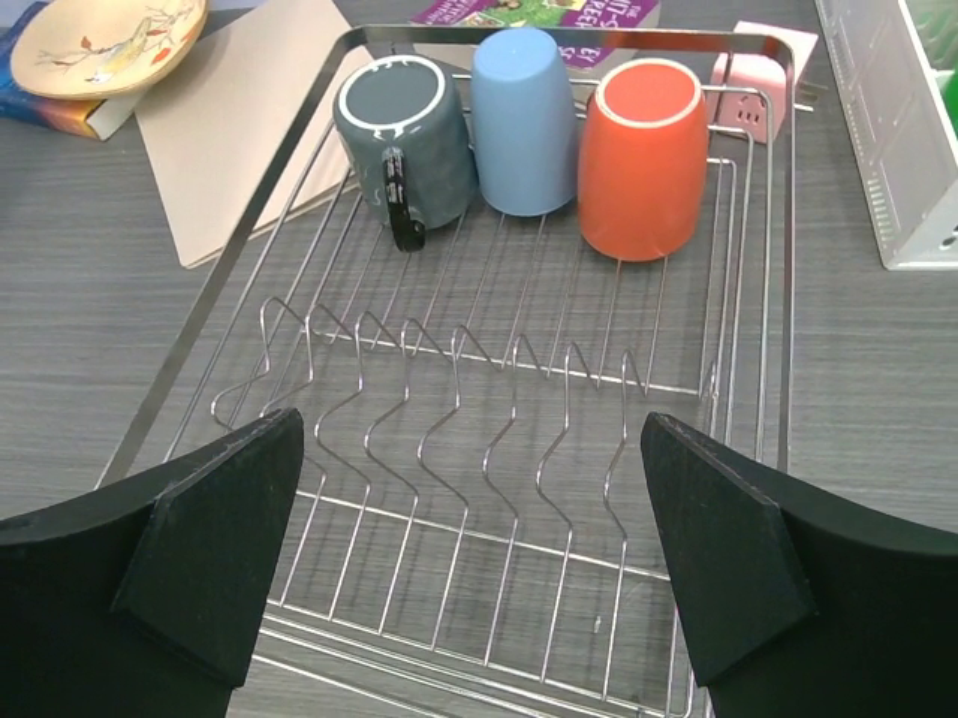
> If a cloth is pulled across the picture starting from the left edge, which gets covered first: the grey mug at [400, 129] or the orange cup at [642, 156]?
(1) the grey mug
(2) the orange cup
(1)
> If this picture were projected onto a translucent screen, which side would the orange cup at [642, 156] be on for someone watching from behind it: left or right?
(1) right
(2) left
(2)
